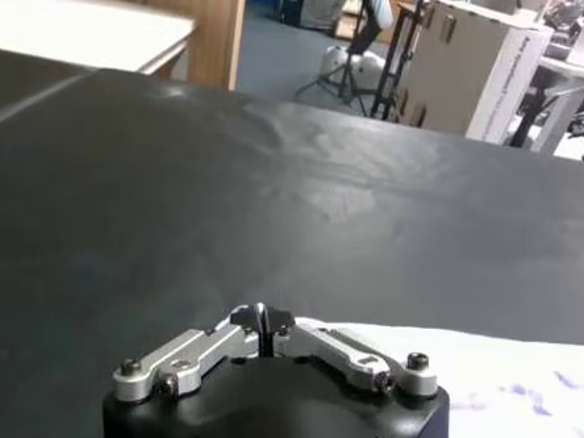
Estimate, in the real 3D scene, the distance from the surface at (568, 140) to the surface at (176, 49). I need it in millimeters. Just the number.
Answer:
2677
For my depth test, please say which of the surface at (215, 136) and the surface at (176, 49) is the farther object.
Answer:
surface at (176, 49)
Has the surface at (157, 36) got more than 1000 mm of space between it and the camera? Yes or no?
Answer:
No
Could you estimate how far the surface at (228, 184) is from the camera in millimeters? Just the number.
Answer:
365
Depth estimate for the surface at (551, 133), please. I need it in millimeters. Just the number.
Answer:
1492
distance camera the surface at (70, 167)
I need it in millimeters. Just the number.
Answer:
335
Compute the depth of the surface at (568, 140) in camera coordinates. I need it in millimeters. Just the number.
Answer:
2777
